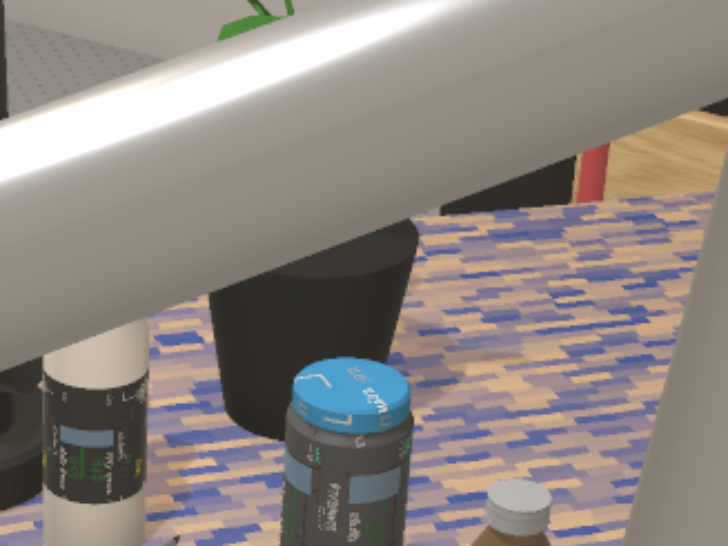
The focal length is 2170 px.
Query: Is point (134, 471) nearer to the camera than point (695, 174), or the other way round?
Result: point (134, 471)
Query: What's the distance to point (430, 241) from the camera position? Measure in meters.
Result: 1.72
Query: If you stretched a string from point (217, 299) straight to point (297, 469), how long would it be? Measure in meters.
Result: 0.25
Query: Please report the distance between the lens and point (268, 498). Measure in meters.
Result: 1.34
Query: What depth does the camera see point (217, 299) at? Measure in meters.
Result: 1.39
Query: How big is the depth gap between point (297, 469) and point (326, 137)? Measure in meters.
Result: 0.46
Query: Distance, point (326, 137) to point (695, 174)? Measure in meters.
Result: 1.48
